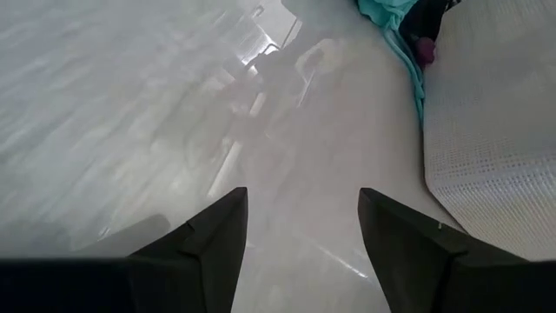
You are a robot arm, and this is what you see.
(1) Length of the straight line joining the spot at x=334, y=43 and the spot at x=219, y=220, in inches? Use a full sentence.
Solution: Taking depth into account, the spot at x=334, y=43 and the spot at x=219, y=220 are 9.8 in apart.
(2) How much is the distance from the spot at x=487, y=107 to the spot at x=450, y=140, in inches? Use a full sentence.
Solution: The spot at x=487, y=107 and the spot at x=450, y=140 sit about 2.0 in from each other.
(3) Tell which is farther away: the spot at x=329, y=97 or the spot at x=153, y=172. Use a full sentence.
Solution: Between the spot at x=329, y=97 and the spot at x=153, y=172, the greater distance from the camera belongs to the spot at x=329, y=97.
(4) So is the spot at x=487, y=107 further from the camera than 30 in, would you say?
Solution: no
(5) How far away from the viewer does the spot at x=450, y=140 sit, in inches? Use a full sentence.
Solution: Looking through the camera, the spot at x=450, y=140 is about 12.7 in away.
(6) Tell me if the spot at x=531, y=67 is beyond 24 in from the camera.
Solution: no
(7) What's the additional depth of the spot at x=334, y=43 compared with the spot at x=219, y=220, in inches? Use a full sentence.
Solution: Seen from the camera, the spot at x=334, y=43 lies further off than the spot at x=219, y=220 by about 7.9 in.
